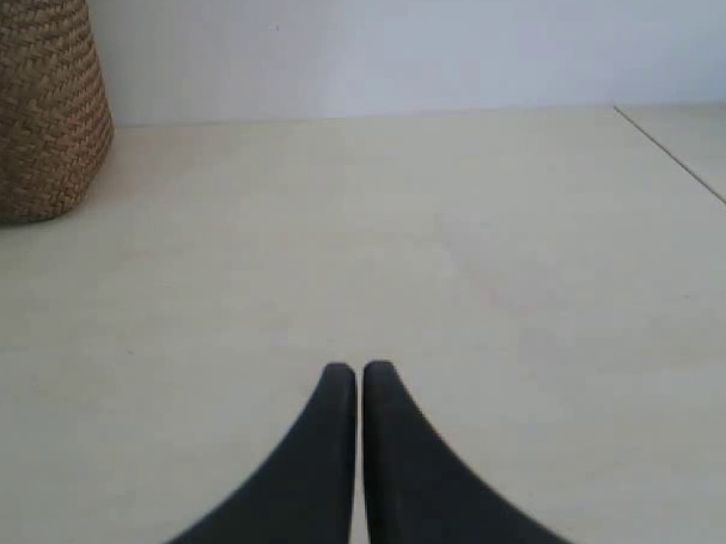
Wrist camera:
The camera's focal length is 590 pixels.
Need to know the nearer one: point (589, 86) or point (642, 444). -> point (642, 444)
How far would I have to move to get from point (507, 184) to point (596, 98) in a straight line, in centimetres? Just the number. -> 23.3
Point (614, 227) nearer to the lens than point (450, 61)? Reply YES or NO. -> YES
Which lies at the greater depth: point (596, 98) or point (507, 184)? -> point (596, 98)
Does point (711, 480) lie beyond 60 cm of the camera? Reply YES or NO. -> NO
how far away is point (642, 444) from point (614, 227)
I need it in centimetres. Just the number. -> 21.4
